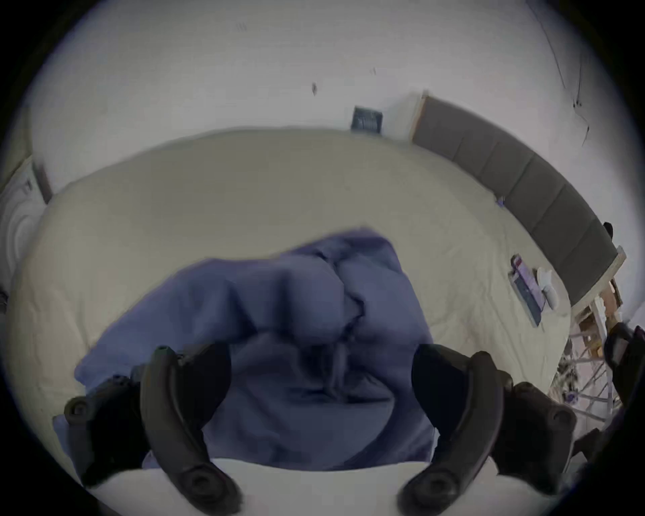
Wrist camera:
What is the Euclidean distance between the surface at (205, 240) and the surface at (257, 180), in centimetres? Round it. approx 16 cm
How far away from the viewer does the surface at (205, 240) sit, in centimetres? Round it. Approximately 21 cm.
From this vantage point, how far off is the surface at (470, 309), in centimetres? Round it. 21 cm or so.
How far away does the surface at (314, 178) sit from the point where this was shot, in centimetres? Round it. The depth is 35 cm.
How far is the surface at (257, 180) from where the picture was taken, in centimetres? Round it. Somewhere near 31 cm.
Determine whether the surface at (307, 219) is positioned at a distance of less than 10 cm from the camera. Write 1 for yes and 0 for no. 0
